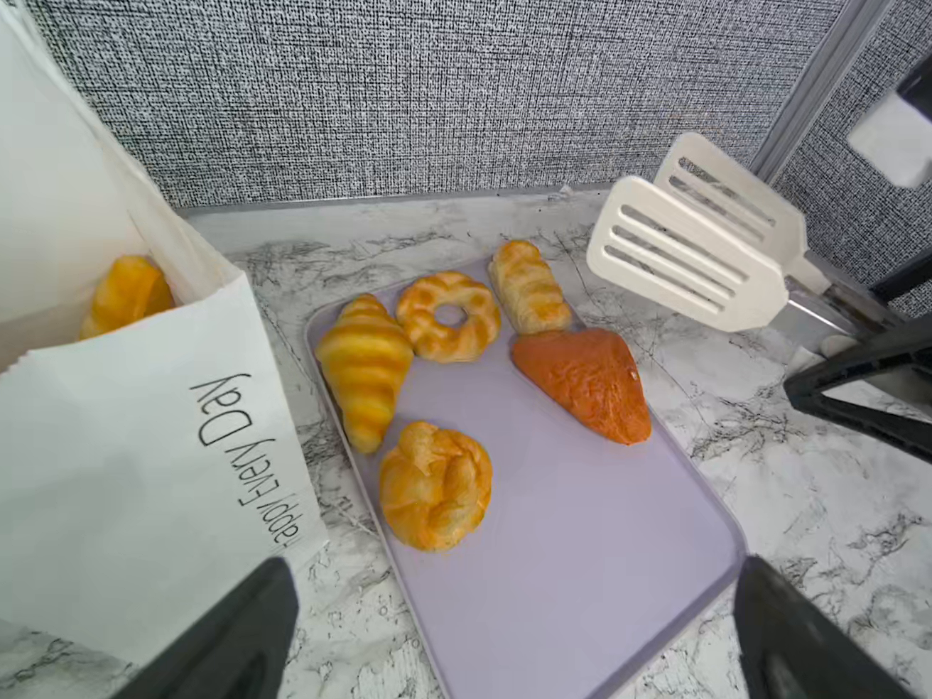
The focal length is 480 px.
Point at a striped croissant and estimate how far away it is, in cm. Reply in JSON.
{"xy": [364, 352], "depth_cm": 40.7}
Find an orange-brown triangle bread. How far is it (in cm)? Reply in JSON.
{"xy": [582, 367], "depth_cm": 43.8}
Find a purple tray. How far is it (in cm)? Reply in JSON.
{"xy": [605, 548], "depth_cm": 39.0}
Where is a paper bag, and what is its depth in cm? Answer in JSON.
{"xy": [65, 486], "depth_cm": 16.1}
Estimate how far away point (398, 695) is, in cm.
31.2
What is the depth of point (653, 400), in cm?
49.1
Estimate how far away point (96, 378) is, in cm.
14.6
